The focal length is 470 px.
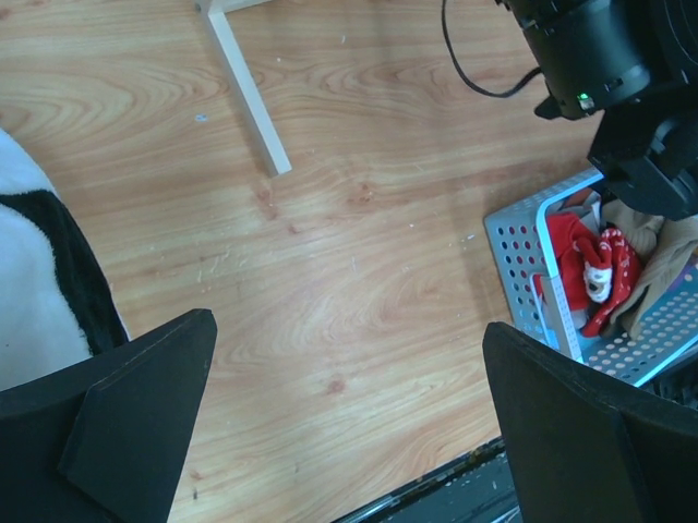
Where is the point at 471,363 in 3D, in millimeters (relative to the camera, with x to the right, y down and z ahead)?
(123, 103, 473)

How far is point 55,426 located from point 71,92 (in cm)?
32.6

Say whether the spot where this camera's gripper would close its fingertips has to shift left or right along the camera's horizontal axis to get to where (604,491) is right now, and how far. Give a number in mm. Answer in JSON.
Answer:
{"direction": "right", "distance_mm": 44}

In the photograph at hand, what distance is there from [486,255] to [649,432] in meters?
0.425

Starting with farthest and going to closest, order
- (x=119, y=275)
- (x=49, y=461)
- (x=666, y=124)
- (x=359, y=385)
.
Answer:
(x=359, y=385), (x=119, y=275), (x=666, y=124), (x=49, y=461)

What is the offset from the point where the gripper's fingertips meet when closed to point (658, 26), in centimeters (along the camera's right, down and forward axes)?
(12.4, -11.3, 3.7)

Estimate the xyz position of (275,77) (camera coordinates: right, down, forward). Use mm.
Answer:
(-60, -150, 385)

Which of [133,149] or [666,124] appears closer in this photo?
[666,124]

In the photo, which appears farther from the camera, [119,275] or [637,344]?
[637,344]

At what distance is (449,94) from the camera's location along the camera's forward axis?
458 mm

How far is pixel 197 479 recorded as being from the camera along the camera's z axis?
1.186 ft

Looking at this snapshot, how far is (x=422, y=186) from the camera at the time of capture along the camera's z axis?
44.6 cm

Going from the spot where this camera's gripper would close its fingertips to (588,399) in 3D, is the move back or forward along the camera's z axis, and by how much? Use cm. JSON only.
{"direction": "back", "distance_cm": 6.4}

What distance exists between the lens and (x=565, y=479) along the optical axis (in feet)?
0.301

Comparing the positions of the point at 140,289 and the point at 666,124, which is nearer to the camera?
the point at 666,124

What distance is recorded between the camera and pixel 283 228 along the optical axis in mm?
389

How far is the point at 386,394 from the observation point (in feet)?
1.417

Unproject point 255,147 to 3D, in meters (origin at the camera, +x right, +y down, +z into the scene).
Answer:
(-0.075, -0.091, 0.379)

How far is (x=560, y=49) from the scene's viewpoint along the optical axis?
214 mm

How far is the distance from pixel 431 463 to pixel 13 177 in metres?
0.410

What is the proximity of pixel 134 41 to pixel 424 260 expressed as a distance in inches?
11.72

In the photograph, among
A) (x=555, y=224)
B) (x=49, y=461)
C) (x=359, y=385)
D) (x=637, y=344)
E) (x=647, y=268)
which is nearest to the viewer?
(x=49, y=461)

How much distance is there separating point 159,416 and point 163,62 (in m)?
0.317

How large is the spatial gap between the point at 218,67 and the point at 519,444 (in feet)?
1.147

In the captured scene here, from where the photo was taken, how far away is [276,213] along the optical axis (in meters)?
0.387

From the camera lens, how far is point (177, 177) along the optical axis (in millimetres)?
354

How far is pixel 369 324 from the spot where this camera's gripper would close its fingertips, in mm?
278
